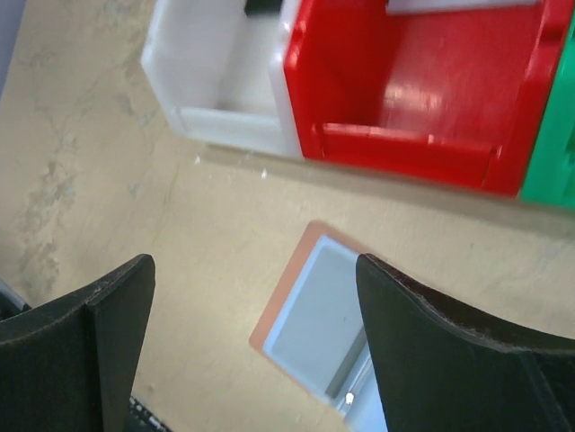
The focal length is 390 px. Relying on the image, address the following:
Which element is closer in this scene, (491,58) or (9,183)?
(491,58)

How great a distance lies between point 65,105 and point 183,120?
9.92 inches

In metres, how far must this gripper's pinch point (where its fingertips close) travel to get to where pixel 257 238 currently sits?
0.153

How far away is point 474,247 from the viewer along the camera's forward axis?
23.1cm

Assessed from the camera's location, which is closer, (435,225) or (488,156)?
(488,156)

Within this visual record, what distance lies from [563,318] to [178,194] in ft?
0.937

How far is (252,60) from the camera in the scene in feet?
1.056

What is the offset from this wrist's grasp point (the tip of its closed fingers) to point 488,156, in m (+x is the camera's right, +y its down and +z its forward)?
(0.107, -0.046, 0.043)

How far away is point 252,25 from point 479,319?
308mm

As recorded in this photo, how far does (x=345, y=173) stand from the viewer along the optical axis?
0.896ft

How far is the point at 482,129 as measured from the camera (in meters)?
0.233

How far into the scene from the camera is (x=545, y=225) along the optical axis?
0.710ft

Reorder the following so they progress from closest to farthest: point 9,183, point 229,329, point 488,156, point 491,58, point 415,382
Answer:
1. point 415,382
2. point 488,156
3. point 491,58
4. point 229,329
5. point 9,183

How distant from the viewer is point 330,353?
26.0 centimetres

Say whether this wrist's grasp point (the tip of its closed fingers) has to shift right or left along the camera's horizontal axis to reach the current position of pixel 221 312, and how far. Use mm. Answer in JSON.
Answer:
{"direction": "left", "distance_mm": 41}

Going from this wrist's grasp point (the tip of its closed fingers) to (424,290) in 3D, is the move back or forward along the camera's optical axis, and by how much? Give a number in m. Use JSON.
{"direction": "back", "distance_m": 0.041}

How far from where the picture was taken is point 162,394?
0.330 meters

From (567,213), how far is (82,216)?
0.421 metres

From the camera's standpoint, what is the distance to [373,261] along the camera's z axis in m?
0.136

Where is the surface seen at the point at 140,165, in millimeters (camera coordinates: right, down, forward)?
(-145, -50, 374)

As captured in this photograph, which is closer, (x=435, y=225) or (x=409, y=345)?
(x=409, y=345)

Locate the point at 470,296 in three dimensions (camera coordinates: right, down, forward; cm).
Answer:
(10.4, 4.6, 22.9)

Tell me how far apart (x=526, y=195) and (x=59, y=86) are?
19.70 inches

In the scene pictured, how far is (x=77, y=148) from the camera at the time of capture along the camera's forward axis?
42.9 cm

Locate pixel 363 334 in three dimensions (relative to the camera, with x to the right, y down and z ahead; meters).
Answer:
(0.048, 0.075, 0.250)

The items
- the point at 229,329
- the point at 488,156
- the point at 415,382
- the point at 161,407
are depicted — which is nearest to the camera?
the point at 415,382

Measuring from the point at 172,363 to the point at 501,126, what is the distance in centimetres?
29.9
